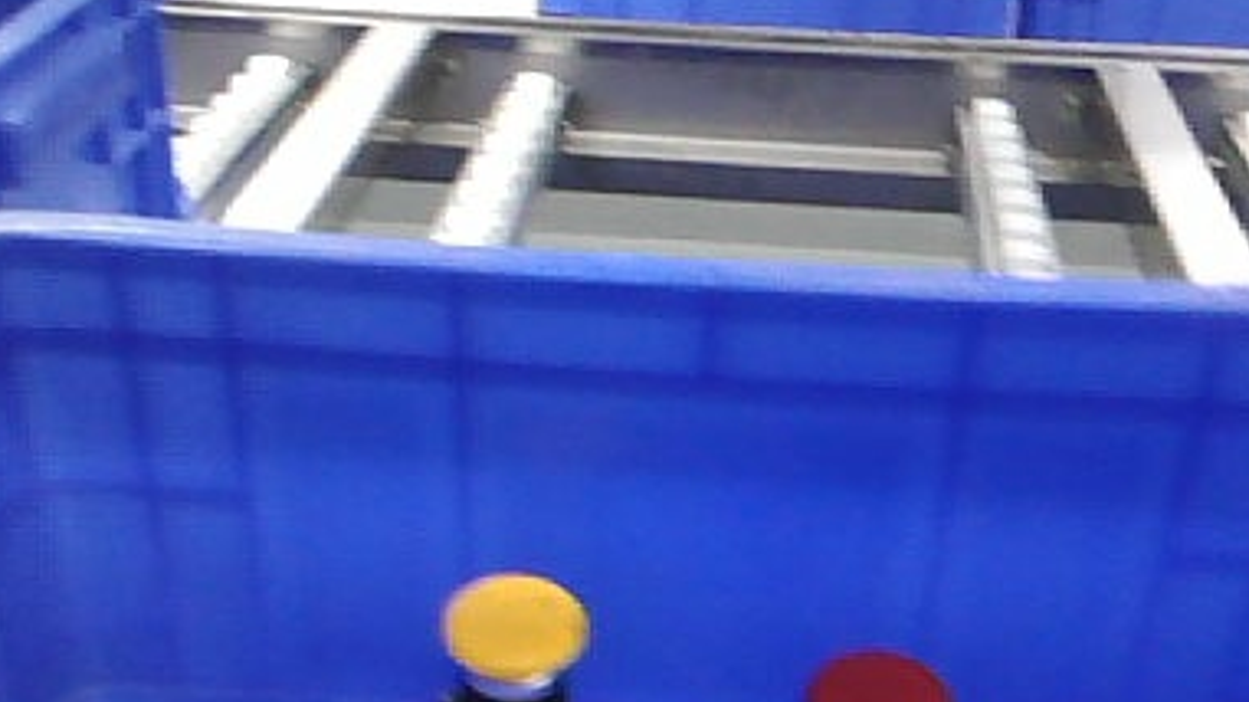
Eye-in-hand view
The yellow button seen at 509,624 measures 0.037 meters across.
The yellow button seen at 509,624 sits 0.415 meters from the camera.
